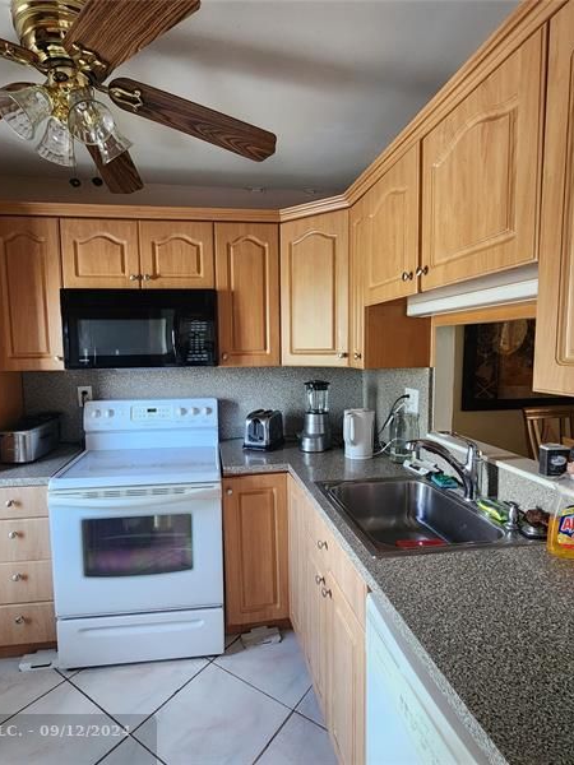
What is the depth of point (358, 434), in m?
1.98
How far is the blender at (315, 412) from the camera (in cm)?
217.2
